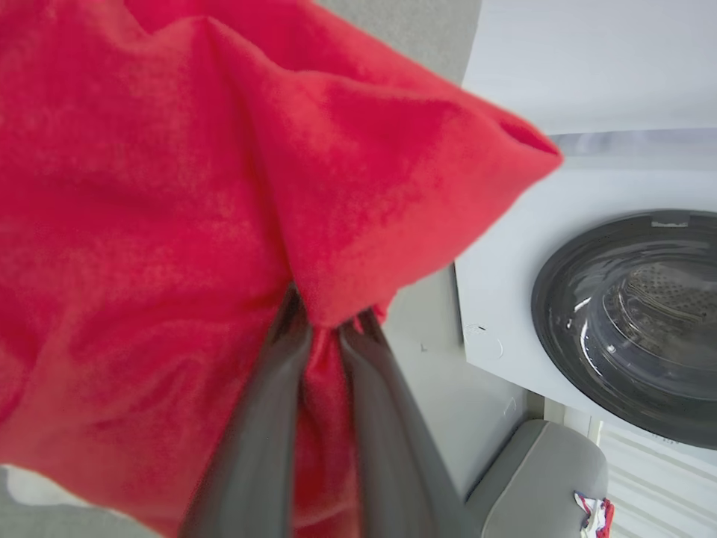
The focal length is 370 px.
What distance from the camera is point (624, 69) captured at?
555mm

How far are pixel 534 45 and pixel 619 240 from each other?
33.9 cm

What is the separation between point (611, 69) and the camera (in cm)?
56.2

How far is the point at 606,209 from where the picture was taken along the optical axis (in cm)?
61.4

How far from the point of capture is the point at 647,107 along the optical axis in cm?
56.9

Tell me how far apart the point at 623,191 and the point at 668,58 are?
7.27 inches

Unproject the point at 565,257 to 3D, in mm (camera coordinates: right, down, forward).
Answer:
(359, -20, 673)

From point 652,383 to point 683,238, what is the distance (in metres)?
0.29

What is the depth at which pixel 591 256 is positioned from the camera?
660 mm

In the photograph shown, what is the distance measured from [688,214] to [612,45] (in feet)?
0.88

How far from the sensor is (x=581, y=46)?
0.55 meters

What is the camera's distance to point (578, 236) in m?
0.66

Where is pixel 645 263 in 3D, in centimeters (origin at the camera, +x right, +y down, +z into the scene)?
(47.1, -0.9, 63.7)

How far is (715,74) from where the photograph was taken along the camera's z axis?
511mm

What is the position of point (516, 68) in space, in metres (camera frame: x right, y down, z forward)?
(0.261, -0.334, 0.625)

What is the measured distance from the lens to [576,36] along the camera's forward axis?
538 mm
